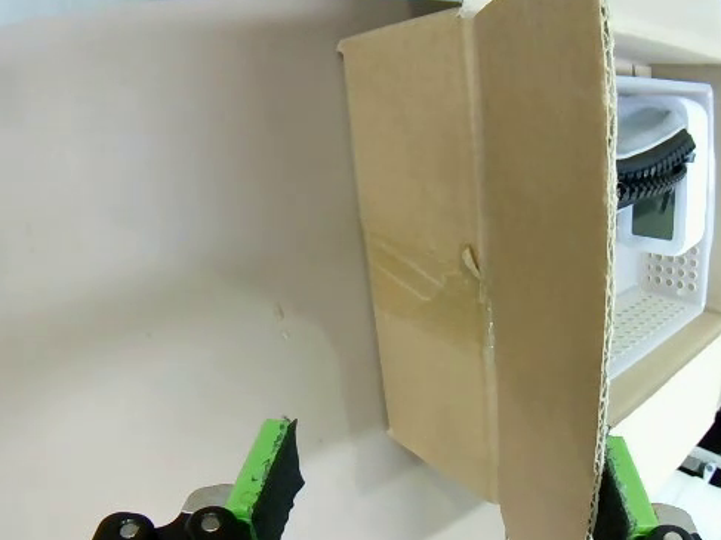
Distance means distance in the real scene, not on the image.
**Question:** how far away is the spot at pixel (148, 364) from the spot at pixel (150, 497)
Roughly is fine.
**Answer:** 3 in.

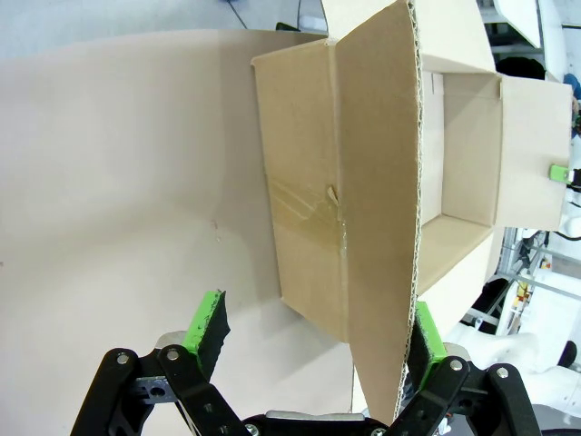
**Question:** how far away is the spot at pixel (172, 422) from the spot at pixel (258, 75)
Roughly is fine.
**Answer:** 14 in.

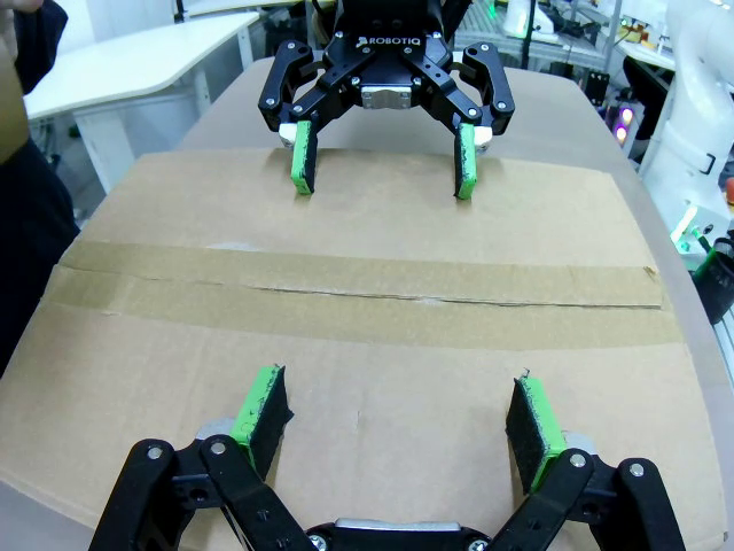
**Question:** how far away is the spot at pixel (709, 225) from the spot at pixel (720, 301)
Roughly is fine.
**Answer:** 7 in.

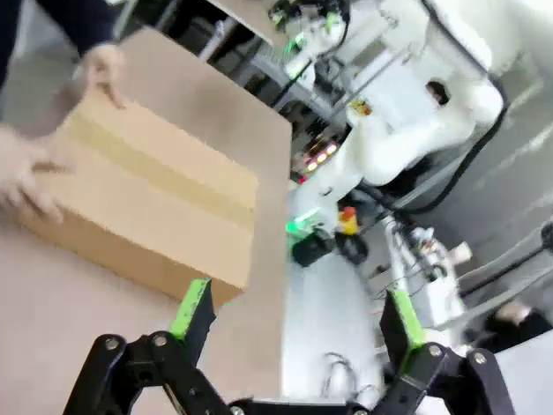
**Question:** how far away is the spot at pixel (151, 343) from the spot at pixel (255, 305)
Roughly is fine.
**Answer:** 20 in.

